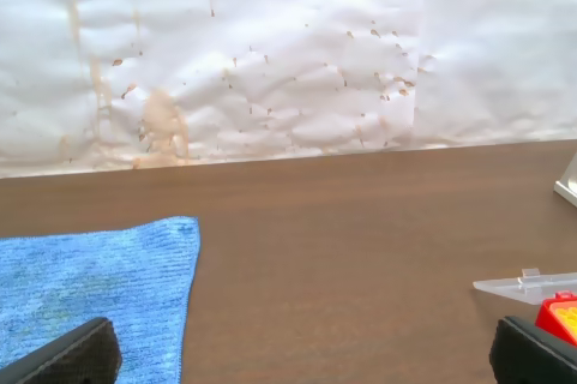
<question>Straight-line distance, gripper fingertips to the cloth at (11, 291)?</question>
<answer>around 37.7 centimeters</answer>
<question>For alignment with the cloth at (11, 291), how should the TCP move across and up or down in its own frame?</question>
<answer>27.8 centimeters to the left / 16.3 centimeters down</answer>
